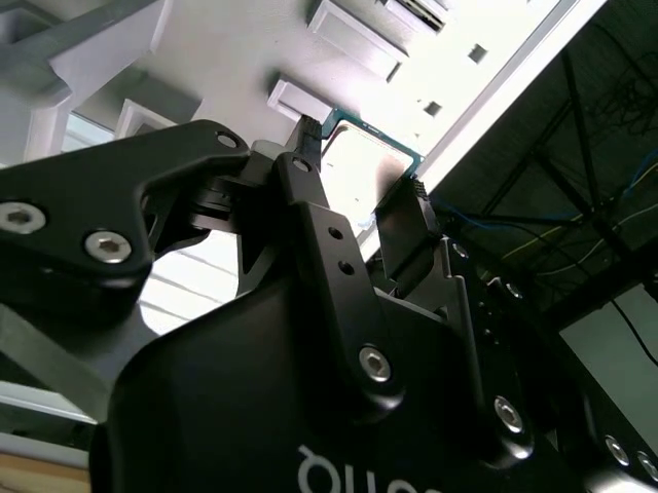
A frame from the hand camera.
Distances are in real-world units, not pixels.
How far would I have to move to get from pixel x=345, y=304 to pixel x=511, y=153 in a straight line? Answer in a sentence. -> Pixel x=345, y=304 and pixel x=511, y=153 are 127.8 centimeters apart.
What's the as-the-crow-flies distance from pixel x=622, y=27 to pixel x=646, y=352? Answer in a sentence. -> The real-world distance between pixel x=622, y=27 and pixel x=646, y=352 is approximately 83.0 centimeters.
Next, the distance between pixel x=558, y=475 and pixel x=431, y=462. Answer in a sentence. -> The direct distance between pixel x=558, y=475 and pixel x=431, y=462 works out to 3.2 centimeters.
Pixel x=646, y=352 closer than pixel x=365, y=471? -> no
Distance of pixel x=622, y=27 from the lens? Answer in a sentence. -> The camera sees pixel x=622, y=27 at a depth of 100.0 centimeters.
